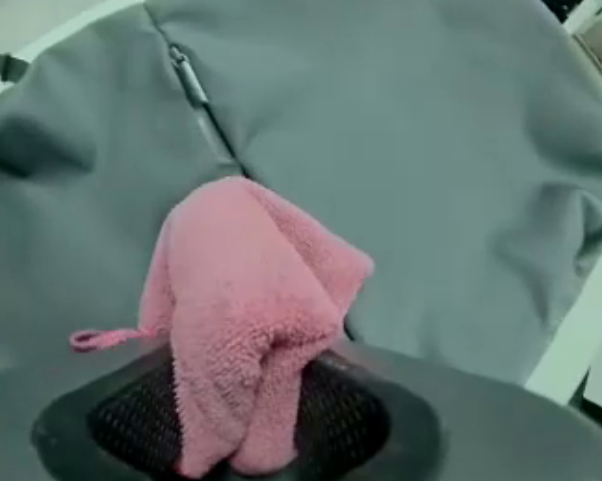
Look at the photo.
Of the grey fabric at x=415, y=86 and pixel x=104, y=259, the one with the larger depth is the grey fabric at x=415, y=86.
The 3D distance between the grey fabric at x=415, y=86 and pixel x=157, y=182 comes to 0.15 m.
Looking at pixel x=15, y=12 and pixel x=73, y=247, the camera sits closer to pixel x=73, y=247.
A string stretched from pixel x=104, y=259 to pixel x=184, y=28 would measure 0.13 m.
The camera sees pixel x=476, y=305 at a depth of 0.13 m.
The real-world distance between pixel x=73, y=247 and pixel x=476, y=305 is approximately 0.20 m.
